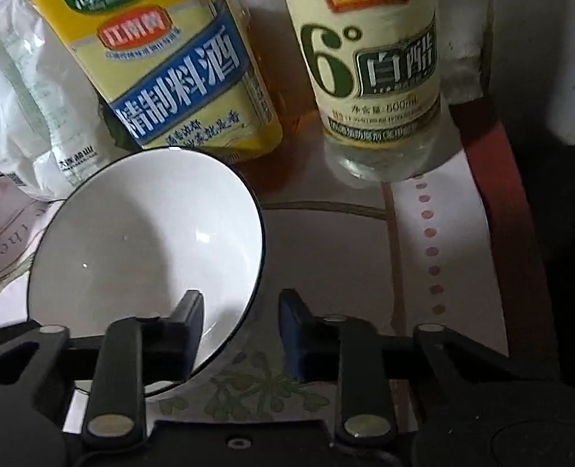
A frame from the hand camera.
Taking 50 centimeters as the threshold, is the spot at pixel <505, 119> beyond it from the camera?
Answer: No
Hey, which is nearer the camera, the spot at pixel <336, 20> or the spot at pixel <78, 169>?
Answer: The spot at pixel <336, 20> is the nearer one.
In this image, is the spot at pixel <405, 235> over 40 centimeters away from the camera?
Answer: No
